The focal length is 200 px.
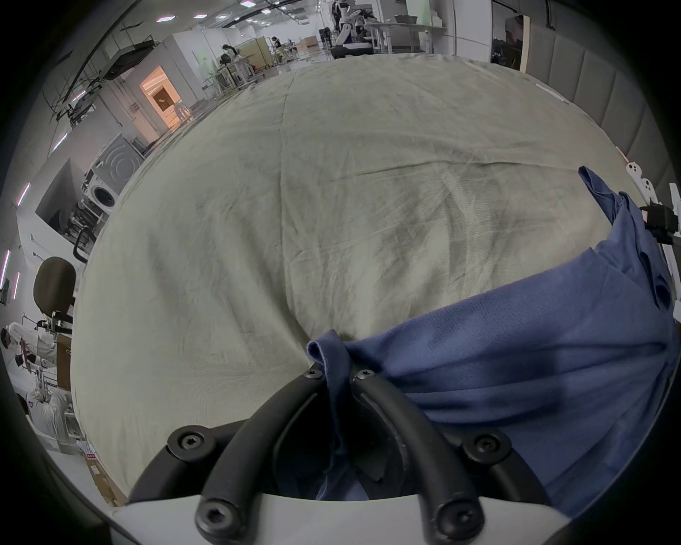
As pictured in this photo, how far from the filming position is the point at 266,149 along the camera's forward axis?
0.598 feet

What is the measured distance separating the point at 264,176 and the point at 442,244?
0.15 m

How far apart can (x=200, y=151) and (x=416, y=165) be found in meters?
0.34

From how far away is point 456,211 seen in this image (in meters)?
0.11

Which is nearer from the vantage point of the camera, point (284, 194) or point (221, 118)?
point (284, 194)

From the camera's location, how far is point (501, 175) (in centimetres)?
11.4

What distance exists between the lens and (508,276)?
87 millimetres

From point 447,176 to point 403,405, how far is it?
14.2cm

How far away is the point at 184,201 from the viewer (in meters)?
0.18

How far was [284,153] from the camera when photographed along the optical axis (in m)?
0.17

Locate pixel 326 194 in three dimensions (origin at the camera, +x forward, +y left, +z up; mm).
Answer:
(133, 10, 55)

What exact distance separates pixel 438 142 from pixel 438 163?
3.3 centimetres

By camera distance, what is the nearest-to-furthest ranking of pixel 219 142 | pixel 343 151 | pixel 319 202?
pixel 319 202
pixel 343 151
pixel 219 142

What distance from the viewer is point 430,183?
12.1 centimetres

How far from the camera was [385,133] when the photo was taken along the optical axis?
0.15 m

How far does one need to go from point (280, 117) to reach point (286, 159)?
0.429 ft

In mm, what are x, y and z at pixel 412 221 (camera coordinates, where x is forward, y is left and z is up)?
(111, -42, 30)

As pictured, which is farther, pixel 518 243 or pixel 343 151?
pixel 343 151

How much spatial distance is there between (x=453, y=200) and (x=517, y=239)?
0.05 m

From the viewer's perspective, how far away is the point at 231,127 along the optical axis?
26.1 cm

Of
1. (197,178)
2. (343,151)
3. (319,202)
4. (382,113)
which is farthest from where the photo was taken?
(197,178)

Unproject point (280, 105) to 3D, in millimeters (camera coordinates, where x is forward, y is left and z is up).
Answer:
(252, 100, 282)

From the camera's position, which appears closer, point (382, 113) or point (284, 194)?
point (284, 194)
